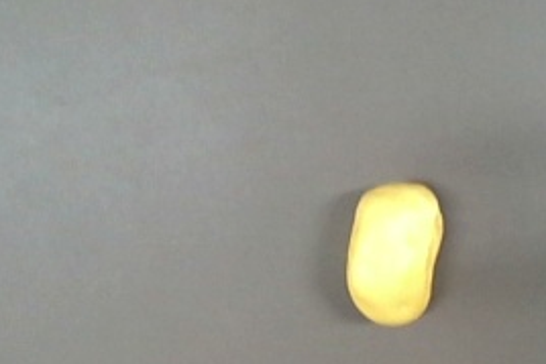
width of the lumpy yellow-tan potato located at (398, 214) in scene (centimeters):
5.4
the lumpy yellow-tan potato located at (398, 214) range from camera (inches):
19.4
